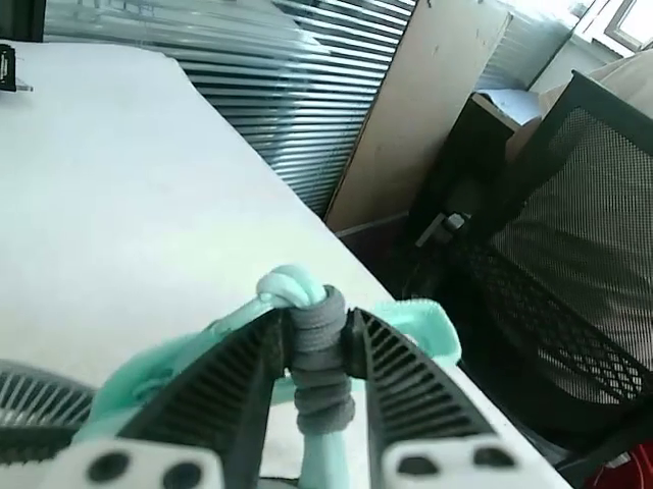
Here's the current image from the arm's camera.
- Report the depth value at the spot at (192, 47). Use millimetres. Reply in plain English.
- Roughly 778 mm from the viewpoint.
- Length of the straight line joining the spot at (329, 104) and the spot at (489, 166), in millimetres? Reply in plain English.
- 714 mm or so.
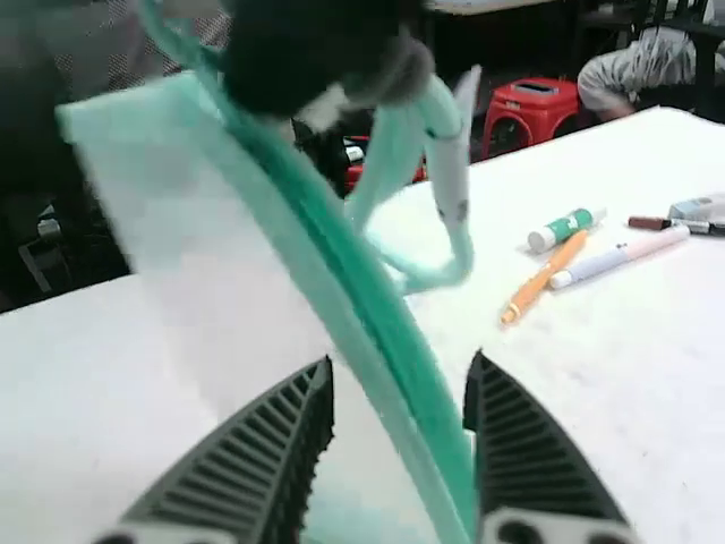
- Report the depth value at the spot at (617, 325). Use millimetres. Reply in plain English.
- Roughly 352 mm from the viewpoint.
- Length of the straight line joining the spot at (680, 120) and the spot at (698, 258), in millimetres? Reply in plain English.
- 314 mm or so.
